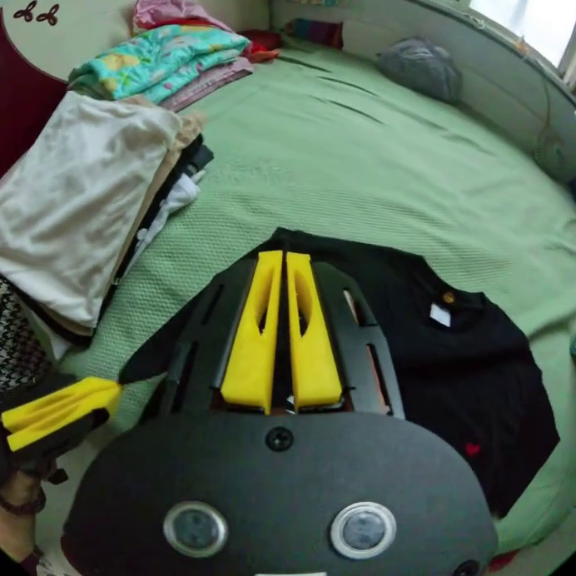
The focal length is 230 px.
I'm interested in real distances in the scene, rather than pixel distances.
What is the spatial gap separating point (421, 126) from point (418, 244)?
535 mm

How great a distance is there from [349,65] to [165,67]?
853 millimetres

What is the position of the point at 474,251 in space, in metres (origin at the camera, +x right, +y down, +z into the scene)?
(0.367, -0.061, 0.370)

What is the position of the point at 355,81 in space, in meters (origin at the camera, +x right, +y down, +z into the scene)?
(0.270, -0.794, 0.665)

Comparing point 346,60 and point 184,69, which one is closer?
point 184,69

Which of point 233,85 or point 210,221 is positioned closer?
point 210,221

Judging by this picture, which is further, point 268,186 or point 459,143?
point 459,143

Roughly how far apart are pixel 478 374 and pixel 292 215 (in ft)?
1.30

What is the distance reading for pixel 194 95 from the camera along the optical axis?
51.7cm

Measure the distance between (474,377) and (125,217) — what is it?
0.54 m

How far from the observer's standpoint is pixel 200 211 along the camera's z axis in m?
0.36

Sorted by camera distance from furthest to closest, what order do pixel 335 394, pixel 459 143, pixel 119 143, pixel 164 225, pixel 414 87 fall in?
pixel 414 87 → pixel 459 143 → pixel 164 225 → pixel 119 143 → pixel 335 394

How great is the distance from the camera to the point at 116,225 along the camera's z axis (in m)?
0.24

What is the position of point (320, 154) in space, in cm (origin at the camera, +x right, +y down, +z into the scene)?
(7.2, -28.2, 44.3)

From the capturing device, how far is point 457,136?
589 millimetres

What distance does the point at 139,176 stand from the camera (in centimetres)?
23.3

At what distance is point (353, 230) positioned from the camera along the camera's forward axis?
36.7 centimetres

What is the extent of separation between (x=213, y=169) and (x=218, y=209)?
115 millimetres

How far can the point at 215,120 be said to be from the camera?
486 mm

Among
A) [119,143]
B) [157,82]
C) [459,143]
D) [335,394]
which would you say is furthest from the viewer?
[459,143]

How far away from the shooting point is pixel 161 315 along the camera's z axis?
12.10 inches

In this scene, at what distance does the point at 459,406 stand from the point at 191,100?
3.112ft

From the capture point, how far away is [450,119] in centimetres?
64.5
